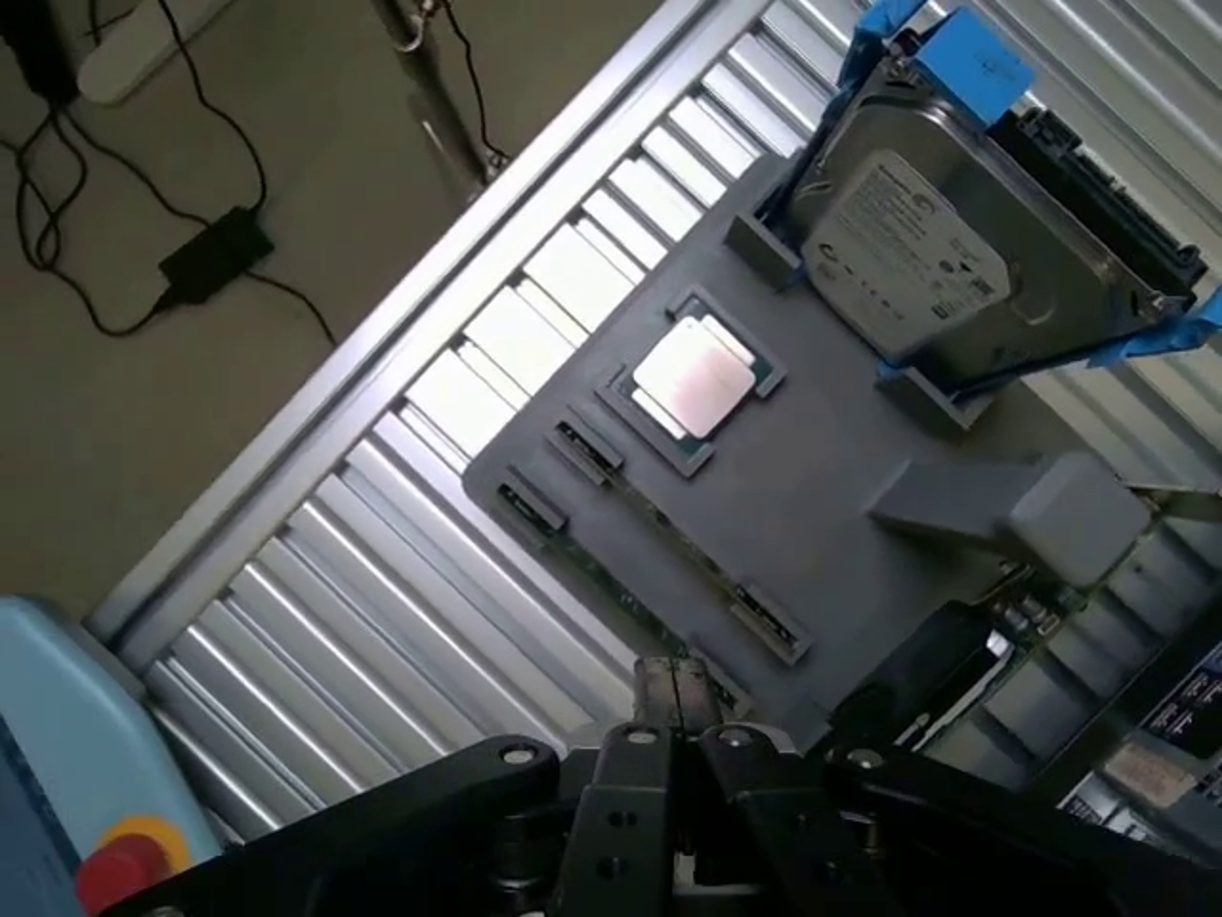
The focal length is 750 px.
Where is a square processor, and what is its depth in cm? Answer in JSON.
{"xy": [694, 377], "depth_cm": 32.3}
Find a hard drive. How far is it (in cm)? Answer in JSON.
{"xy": [982, 253], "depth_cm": 21.8}
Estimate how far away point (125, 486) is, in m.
1.23
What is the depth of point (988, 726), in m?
0.34
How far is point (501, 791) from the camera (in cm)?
9.6
